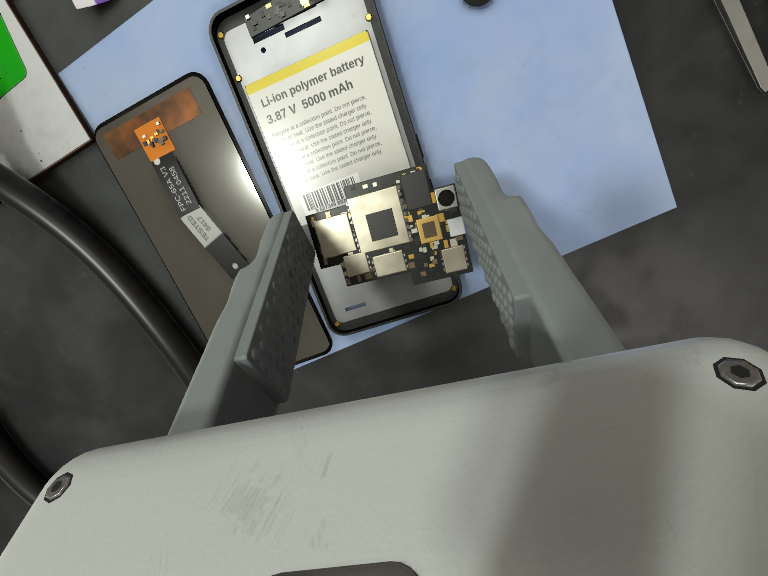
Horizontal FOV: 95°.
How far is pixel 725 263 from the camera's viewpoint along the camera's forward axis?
0.17 metres

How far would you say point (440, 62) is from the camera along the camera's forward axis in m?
0.16

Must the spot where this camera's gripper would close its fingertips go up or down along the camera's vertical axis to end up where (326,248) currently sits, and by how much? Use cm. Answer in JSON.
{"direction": "down", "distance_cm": 1.8}

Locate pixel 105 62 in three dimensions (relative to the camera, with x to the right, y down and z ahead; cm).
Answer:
(-13.7, -11.1, 17.2)

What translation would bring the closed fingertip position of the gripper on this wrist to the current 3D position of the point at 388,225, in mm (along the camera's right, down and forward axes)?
(4, 10, -2)

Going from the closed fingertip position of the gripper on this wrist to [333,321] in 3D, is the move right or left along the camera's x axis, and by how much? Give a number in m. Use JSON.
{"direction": "left", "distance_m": 0.026}

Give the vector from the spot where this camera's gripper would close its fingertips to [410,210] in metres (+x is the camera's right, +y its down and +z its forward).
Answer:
(0.013, 0.004, -0.004)

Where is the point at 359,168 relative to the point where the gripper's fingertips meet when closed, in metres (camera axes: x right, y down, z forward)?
(-0.009, -0.022, 0.024)

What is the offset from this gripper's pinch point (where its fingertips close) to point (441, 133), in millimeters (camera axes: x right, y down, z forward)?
(30, -38, 23)

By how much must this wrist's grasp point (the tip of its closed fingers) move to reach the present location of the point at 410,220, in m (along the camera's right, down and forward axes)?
(0.013, 0.008, -0.002)

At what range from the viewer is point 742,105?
15.1 cm

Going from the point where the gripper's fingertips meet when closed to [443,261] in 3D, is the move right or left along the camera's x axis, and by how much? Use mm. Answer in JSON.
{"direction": "right", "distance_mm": 26}

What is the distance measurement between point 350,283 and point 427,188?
50 millimetres

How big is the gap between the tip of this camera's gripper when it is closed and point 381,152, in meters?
0.04

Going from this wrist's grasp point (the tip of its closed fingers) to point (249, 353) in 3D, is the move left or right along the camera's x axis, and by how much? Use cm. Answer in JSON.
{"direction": "left", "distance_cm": 3.0}

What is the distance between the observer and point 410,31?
0.15 m

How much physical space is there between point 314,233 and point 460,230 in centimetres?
6.0

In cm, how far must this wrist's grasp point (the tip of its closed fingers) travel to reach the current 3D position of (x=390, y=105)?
5.0

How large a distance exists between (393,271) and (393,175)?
0.04m

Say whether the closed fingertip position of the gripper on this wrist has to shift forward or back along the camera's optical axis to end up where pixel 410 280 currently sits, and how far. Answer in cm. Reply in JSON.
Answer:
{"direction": "forward", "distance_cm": 4.1}
